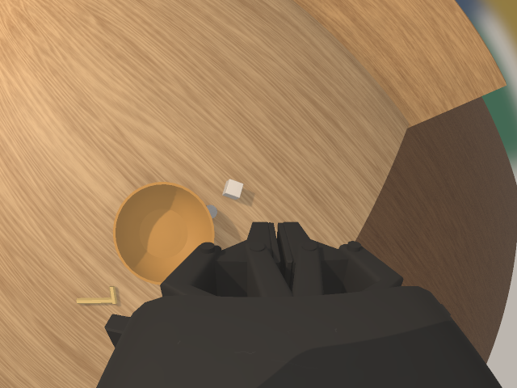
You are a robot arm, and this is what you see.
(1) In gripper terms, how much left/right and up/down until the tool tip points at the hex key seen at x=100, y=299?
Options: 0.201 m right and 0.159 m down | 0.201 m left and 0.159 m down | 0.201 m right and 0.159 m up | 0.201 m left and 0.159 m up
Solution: 0.201 m left and 0.159 m down
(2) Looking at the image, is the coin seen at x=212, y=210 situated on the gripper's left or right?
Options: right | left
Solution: left
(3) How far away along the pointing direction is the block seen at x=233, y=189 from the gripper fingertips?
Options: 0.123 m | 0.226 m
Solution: 0.226 m
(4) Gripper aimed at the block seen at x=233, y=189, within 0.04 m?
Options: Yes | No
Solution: No
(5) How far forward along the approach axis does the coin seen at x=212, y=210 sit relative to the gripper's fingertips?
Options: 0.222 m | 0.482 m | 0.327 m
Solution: 0.222 m
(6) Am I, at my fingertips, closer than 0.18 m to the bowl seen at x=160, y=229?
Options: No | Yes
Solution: No
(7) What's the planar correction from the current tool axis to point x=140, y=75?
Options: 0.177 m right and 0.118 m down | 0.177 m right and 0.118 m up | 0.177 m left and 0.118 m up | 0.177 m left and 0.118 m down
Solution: 0.177 m left and 0.118 m up
